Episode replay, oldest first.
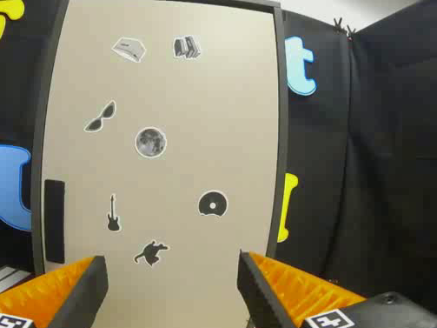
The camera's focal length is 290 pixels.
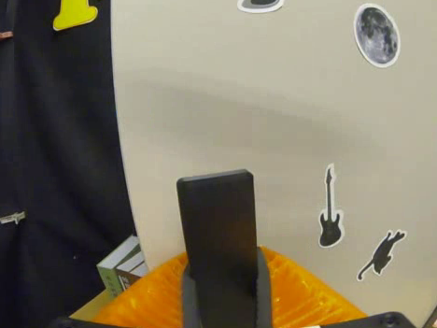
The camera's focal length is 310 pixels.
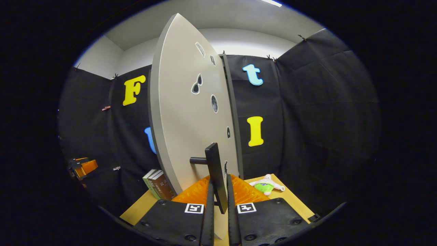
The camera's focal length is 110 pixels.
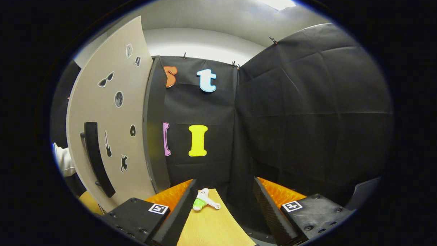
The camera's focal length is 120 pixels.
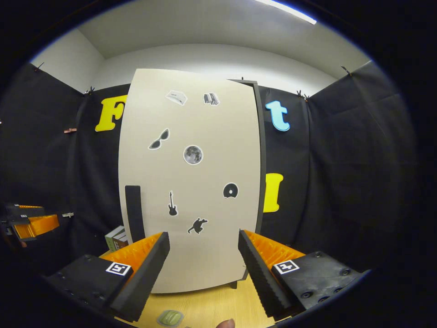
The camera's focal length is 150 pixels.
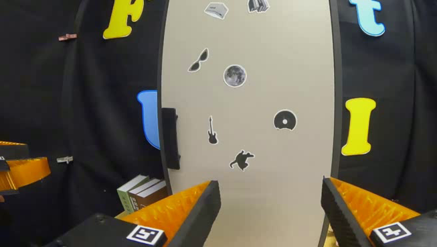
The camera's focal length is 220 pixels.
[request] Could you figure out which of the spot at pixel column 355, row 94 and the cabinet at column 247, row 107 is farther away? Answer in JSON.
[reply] {"result": "spot at pixel column 355, row 94"}
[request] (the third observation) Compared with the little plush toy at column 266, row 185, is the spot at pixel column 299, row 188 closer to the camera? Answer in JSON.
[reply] {"result": false}
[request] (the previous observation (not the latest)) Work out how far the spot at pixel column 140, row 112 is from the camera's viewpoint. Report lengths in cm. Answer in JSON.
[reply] {"result_cm": 30.2}
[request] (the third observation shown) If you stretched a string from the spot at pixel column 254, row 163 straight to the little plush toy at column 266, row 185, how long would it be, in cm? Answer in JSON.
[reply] {"result_cm": 45.0}
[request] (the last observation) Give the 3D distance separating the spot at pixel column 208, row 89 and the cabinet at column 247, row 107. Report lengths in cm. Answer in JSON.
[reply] {"result_cm": 9.1}
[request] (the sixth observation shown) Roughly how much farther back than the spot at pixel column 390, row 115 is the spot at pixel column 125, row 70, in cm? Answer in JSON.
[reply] {"result_cm": 19.0}
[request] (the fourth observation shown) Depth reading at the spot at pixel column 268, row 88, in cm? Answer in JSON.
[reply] {"result_cm": 69.7}
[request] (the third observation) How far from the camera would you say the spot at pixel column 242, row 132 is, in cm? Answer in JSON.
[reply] {"result_cm": 96.8}
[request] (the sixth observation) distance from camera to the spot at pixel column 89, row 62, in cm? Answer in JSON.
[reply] {"result_cm": 90.3}
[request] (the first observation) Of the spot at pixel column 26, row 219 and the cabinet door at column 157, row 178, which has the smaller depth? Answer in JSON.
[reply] {"result": "cabinet door at column 157, row 178"}
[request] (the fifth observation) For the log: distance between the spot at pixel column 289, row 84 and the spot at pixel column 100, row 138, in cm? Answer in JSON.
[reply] {"result_cm": 154.8}
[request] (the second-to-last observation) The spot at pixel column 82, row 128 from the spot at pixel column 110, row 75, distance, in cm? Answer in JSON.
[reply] {"result_cm": 49.5}
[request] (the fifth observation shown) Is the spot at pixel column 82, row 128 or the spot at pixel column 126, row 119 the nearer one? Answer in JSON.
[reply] {"result": "spot at pixel column 126, row 119"}
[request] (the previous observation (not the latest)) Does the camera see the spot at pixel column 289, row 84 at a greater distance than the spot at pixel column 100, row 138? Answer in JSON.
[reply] {"result": true}
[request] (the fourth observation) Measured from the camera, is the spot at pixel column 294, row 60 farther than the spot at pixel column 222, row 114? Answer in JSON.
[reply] {"result": false}
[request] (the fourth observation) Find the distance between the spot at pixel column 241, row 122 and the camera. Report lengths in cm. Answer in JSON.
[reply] {"result_cm": 103.3}
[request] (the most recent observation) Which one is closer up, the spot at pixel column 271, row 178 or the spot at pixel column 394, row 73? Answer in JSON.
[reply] {"result": "spot at pixel column 271, row 178"}
